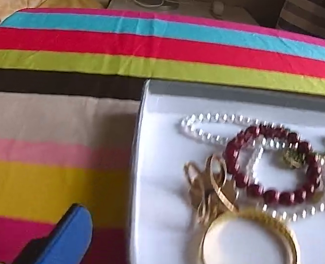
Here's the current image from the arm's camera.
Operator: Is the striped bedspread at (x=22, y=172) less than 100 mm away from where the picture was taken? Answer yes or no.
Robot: No
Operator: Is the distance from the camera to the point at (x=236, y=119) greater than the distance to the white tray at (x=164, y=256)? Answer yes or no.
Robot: Yes
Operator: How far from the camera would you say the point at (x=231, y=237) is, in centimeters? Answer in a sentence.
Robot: Relative to the camera, the point at (x=231, y=237) sits at a depth of 17.3 cm.
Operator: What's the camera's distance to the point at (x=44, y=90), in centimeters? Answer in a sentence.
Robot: Along the camera's viewing axis, the point at (x=44, y=90) is 27.4 cm out.
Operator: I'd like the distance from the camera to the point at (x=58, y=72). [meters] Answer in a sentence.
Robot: Along the camera's viewing axis, the point at (x=58, y=72) is 0.300 m out.
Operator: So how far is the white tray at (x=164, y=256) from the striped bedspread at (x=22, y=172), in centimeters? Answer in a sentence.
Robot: Measured in 3D, the distance from the white tray at (x=164, y=256) to the striped bedspread at (x=22, y=172) is 11.4 cm.
